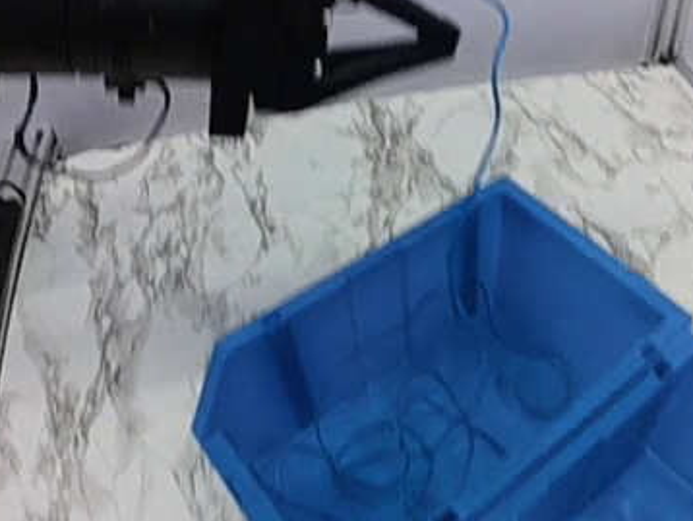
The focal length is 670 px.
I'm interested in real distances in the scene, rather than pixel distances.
Estimate the distance that separates point (x=256, y=398) and point (x=550, y=254). 19.2 centimeters
Is point (x=105, y=506) nearer than 50 centimeters to the camera or not? yes
I'm wondering how far point (x=192, y=204) is from point (x=411, y=169). 19.8 centimeters
Find the distance between point (x=256, y=398) and the camera. 37.2 centimeters
Work out how far point (x=335, y=136) is from the camera's viewpoint. 63.4 centimeters
Could you work out the distance between point (x=591, y=24) and point (x=335, y=136)? 34.4 centimeters
How far does point (x=550, y=254) lie from the point of view of this shot? 38.6 centimeters
